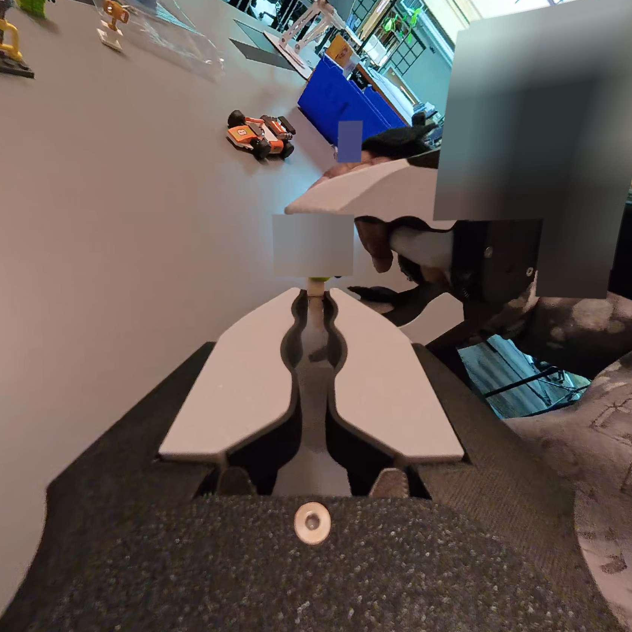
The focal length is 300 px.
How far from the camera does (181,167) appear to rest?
258 millimetres

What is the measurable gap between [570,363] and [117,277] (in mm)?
478

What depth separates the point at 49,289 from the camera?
14.4 cm

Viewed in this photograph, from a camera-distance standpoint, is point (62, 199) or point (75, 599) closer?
point (75, 599)

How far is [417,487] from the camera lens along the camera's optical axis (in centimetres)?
6.0

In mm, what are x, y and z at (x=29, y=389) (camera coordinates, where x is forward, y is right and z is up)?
(121, -113, -29)

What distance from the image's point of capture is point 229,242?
24.9cm

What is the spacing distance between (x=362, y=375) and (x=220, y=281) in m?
0.16

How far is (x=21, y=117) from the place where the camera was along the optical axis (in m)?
0.18

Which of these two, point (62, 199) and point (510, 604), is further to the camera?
point (62, 199)

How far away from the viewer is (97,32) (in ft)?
0.93

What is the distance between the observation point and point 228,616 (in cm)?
4.0

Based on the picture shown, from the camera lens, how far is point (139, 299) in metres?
0.17

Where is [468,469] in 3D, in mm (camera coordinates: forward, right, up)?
(61, 31, -31)

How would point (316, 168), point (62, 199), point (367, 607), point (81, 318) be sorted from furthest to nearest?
1. point (316, 168)
2. point (62, 199)
3. point (81, 318)
4. point (367, 607)

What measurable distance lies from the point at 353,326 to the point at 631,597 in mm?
246

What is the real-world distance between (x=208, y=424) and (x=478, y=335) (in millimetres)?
443

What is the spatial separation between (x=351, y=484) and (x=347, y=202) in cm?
17.4

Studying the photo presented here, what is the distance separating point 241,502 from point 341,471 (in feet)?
0.55

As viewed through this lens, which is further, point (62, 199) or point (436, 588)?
point (62, 199)

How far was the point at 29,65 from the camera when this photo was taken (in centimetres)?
20.8

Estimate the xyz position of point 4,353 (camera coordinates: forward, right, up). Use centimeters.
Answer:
(12.1, -12.3, -1.5)

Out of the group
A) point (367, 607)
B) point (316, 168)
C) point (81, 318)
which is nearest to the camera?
point (367, 607)
